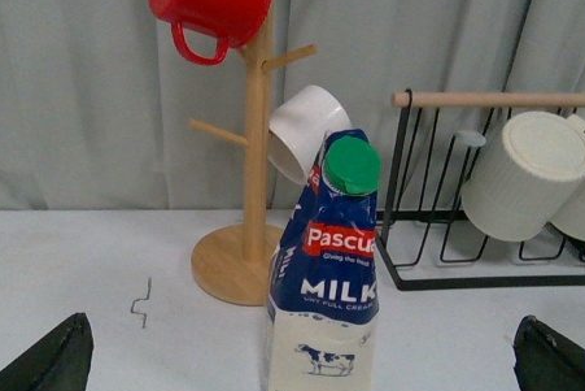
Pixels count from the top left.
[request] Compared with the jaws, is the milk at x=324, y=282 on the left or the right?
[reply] Going by the photo, right.
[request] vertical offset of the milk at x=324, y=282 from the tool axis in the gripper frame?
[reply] Shift 11.3 cm down.
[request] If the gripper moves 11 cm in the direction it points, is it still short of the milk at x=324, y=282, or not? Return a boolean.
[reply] True
